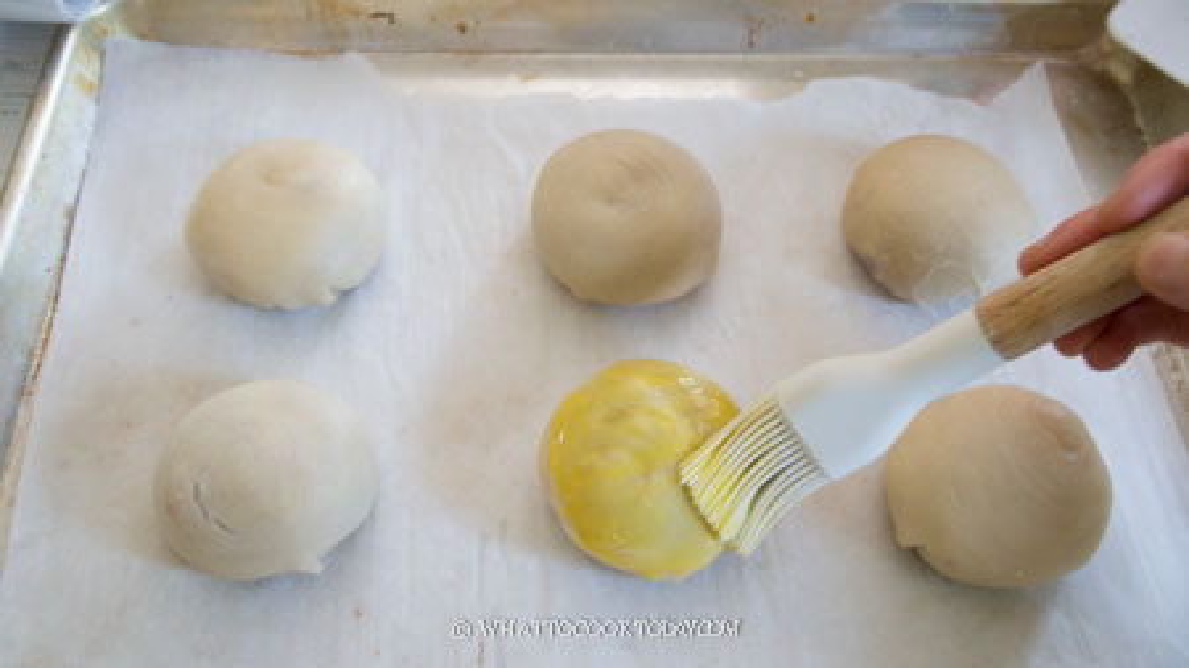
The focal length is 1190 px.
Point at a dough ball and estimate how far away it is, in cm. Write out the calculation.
Position in the image: (1000, 487)
Opposite edges: (889, 466), (1108, 510)
Apparent size = √((1108 - 889)² + (510 - 466)²) = 223 px
Real size ≈ 6.6 cm
Depth = focal length · real size / apparent size = 1190 · 6.6 / 223 = 35.2 cm
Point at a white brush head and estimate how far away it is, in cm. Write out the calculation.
Position in the image: (825, 429)
Opposite edges: (696, 505), (981, 331)
Apparent size = √((981 - 696)² + (505 - 331)²) = 334 px
Real size ≈ 8.7 cm
Depth = focal length · real size / apparent size = 1190 · 8.7 / 334 = 31.0 cm
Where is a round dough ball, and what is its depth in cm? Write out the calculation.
Position in the image: (265, 481)
Opposite edges: (159, 524), (365, 436)
Apparent size = √((365 - 159)² + (524 - 436)²) = 224 px
Real size ≈ 6.5 cm
Depth = focal length · real size / apparent size = 1190 · 6.5 / 224 = 34.5 cm
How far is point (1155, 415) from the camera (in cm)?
40.2
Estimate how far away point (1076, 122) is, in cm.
46.2
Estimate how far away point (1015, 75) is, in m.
0.472
